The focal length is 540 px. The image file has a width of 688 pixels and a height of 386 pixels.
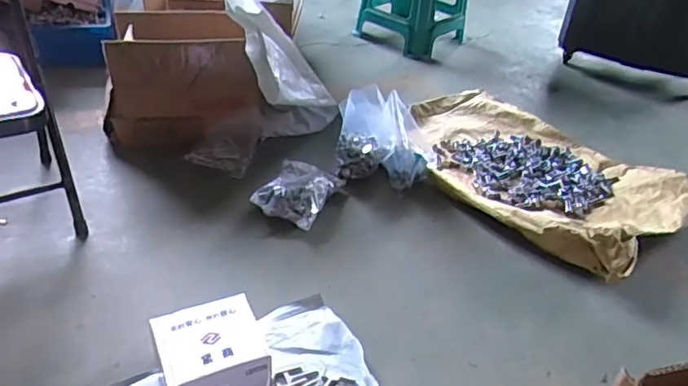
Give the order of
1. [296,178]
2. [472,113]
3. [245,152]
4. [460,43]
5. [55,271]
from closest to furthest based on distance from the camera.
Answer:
[55,271], [296,178], [245,152], [472,113], [460,43]

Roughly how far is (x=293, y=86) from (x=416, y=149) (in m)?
0.34

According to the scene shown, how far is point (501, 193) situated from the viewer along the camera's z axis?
1.30 meters

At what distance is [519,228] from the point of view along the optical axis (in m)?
1.16

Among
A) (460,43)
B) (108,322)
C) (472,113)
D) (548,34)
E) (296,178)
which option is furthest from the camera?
(548,34)

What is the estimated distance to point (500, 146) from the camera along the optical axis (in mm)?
1477

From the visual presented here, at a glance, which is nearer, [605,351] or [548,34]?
[605,351]

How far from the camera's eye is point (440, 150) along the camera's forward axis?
4.779 ft

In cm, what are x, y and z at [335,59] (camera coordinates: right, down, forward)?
(-3.2, -49.2, 201.0)

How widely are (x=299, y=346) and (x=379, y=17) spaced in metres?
1.48

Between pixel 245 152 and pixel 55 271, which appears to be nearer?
pixel 55 271

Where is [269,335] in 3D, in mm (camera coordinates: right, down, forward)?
(-124, 238, 905)

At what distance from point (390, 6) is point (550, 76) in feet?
2.52

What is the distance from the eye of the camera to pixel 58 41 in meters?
1.66

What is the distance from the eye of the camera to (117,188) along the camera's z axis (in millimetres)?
1210

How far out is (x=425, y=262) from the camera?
3.541ft

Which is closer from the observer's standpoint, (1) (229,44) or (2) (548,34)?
(1) (229,44)

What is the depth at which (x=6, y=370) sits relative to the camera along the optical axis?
808 mm

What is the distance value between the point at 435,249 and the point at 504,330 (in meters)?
0.21

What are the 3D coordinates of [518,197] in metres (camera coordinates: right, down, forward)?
(0.411, 0.011, 1.287)

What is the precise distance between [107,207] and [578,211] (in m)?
1.05

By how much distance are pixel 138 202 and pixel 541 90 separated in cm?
138.7

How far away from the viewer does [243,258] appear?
1.05 metres
